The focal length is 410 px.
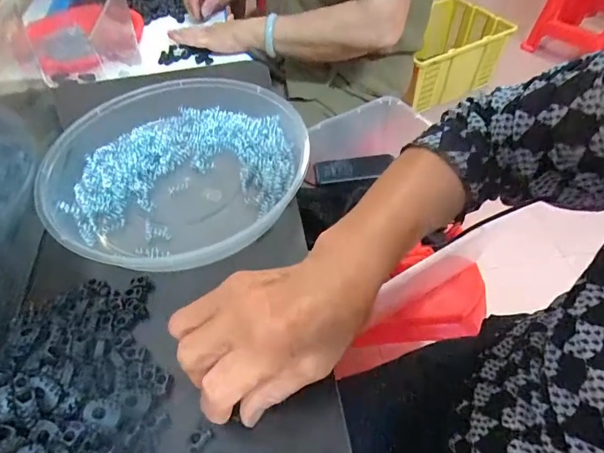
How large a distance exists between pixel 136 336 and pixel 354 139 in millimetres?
507

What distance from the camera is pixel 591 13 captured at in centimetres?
198.3

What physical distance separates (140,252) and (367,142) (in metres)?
0.47

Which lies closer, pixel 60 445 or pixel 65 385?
pixel 60 445

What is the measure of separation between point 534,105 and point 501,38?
5.252 feet

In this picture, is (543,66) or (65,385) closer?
(65,385)

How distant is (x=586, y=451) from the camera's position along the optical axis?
224mm

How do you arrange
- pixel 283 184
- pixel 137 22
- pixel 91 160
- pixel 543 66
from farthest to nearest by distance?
pixel 543 66
pixel 137 22
pixel 91 160
pixel 283 184

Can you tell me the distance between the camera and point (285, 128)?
399mm

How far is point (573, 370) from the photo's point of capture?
0.776ft

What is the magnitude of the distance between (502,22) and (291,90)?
1281 millimetres

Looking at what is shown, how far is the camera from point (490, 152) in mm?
310

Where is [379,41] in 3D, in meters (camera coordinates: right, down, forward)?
(0.128, -0.308, 0.679)

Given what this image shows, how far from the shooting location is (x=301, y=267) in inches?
9.77

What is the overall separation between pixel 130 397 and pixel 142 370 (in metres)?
0.02

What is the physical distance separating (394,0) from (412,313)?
47.3 centimetres

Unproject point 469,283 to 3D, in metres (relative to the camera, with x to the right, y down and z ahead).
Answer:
(0.251, 0.086, 0.611)

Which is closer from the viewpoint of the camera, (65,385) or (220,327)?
(220,327)

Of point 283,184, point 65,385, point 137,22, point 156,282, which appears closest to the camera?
point 65,385

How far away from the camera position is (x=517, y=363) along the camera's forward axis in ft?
1.02

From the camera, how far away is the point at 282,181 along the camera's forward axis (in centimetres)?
36.8

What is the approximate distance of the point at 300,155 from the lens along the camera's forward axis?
37.1 cm

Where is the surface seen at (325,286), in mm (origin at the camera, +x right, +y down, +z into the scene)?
(14, 35, 236)
